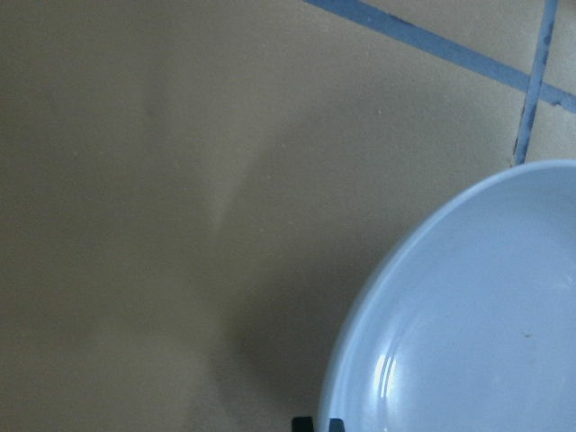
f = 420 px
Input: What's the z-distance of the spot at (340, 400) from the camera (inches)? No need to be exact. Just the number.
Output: 7
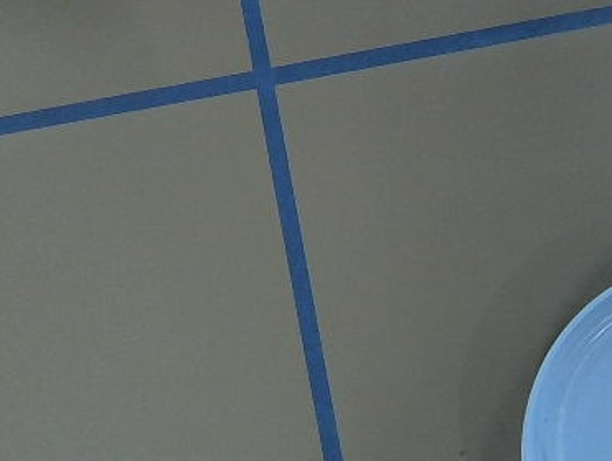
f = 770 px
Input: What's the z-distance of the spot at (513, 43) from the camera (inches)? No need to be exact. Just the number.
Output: 16
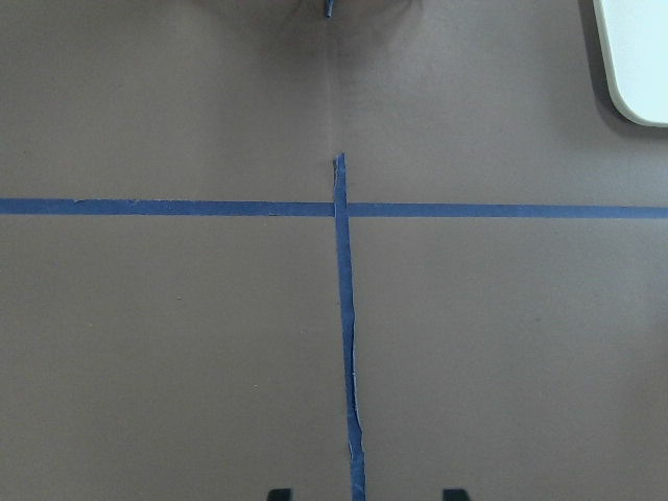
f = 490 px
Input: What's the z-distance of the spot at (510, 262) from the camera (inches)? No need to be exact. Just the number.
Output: 14
